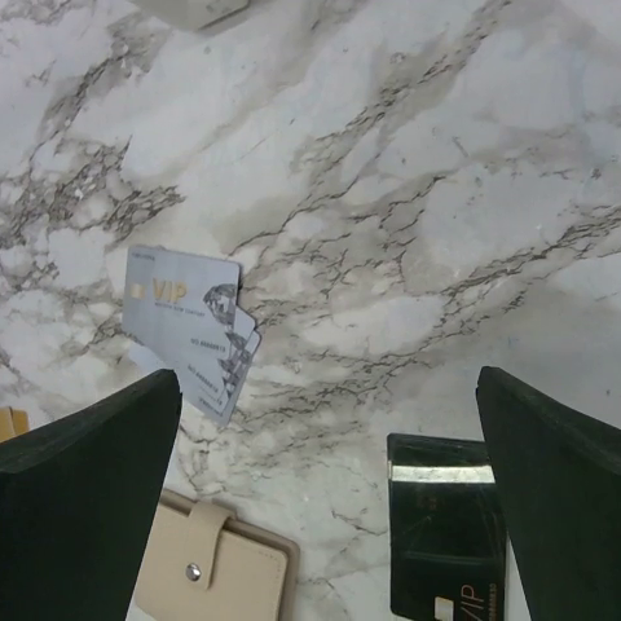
Lateral offset, tool tip to the card holder at pixel [212, 566]? Answer: 69 mm left.
Looking at this photo, what's the depth of the black card? Answer: Roughly 232 mm.
Relative to the hand, does the black card fall on the left or right? Answer: Right.
